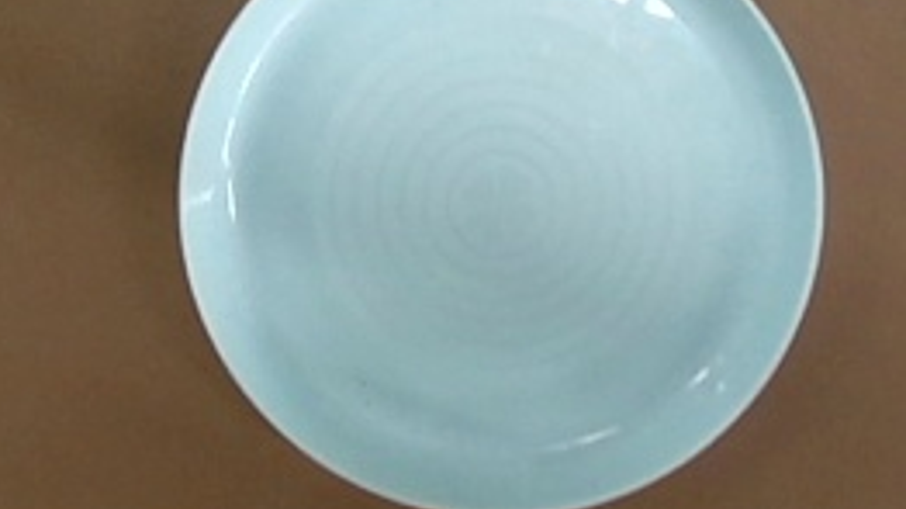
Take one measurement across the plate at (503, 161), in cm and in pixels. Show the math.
Actual size ≈ 18.3 cm
Edges: (181, 200), (821, 200)
Size in the image = 821 − 181 = 640 px
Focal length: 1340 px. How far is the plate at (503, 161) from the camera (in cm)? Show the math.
Depth = focal length × actual size / size in the image = 1340 × 18.3 / 640 = 38.3 cm
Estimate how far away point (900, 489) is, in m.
0.415
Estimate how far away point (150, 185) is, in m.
0.404
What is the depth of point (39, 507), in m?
0.424
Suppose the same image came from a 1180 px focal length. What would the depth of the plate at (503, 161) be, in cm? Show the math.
Depth = focal length × actual size / size in the image = 1180 × 18.3 / 640 = 33.7 cm
